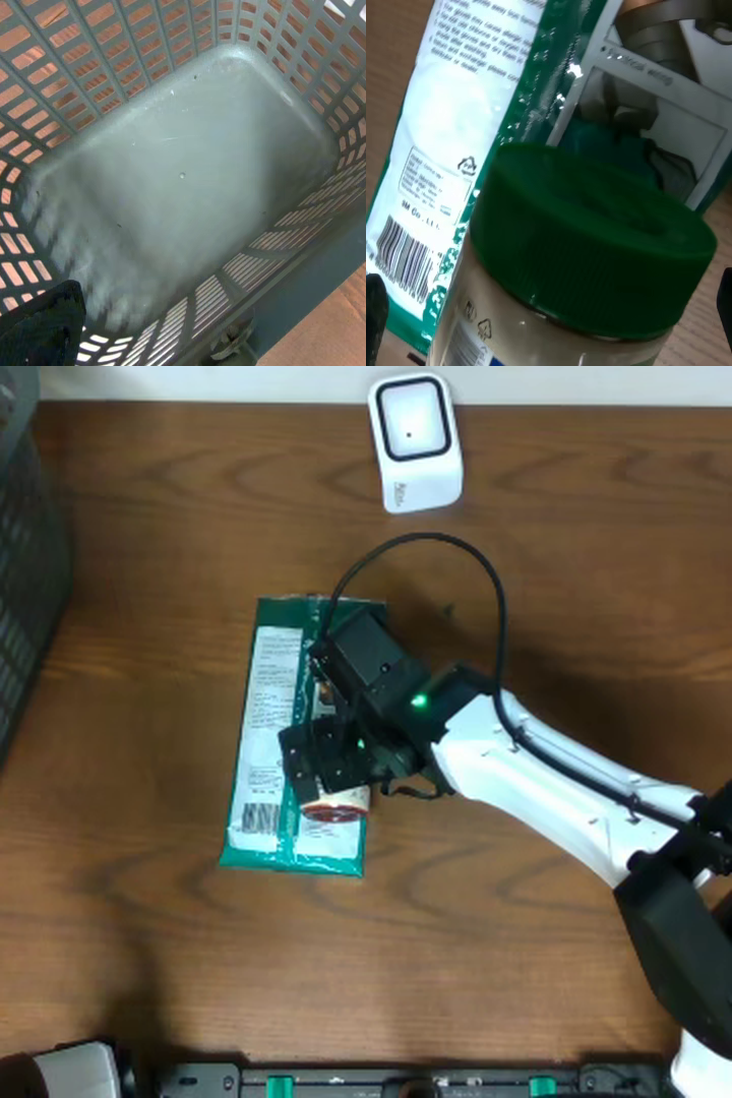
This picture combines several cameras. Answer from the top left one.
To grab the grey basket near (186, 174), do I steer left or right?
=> left
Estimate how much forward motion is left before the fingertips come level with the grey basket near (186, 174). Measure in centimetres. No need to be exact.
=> ~30 cm
